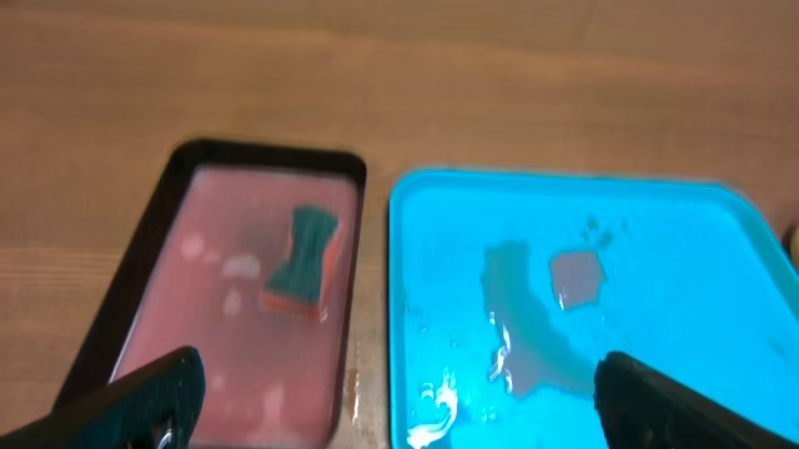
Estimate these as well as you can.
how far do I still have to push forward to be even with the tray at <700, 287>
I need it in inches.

10.3 inches

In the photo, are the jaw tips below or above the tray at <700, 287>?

below

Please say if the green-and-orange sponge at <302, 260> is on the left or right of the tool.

left

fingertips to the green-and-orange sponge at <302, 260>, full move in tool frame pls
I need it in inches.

3.3 inches left, then 4.2 inches down, then 8.9 inches forward

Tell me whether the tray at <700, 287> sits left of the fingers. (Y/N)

N

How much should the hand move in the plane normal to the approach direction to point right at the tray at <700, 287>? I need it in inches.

11.8 inches right, then 6.2 inches down

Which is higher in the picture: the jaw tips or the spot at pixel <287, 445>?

the jaw tips

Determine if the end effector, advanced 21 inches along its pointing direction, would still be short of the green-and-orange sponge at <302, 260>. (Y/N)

N

